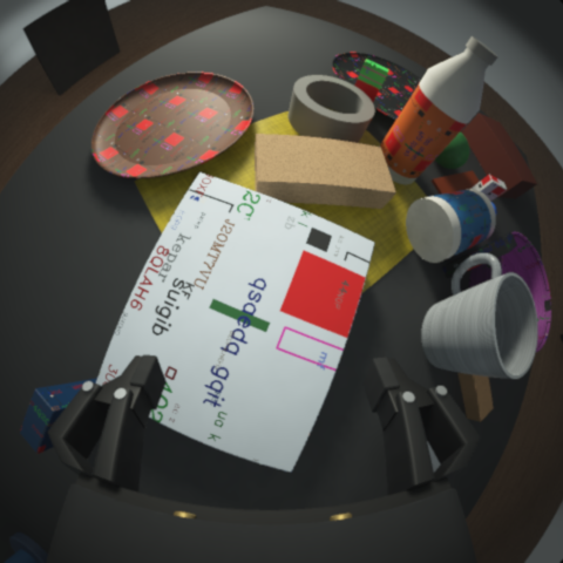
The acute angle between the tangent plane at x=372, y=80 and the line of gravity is 0°.
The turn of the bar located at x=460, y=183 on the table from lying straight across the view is 24°.
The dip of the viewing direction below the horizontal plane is 74°.
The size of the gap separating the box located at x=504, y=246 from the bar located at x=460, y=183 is 10 cm.
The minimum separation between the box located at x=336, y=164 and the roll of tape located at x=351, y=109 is 2 cm.
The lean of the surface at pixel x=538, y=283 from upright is 8°.
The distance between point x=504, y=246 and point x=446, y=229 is 7 cm.
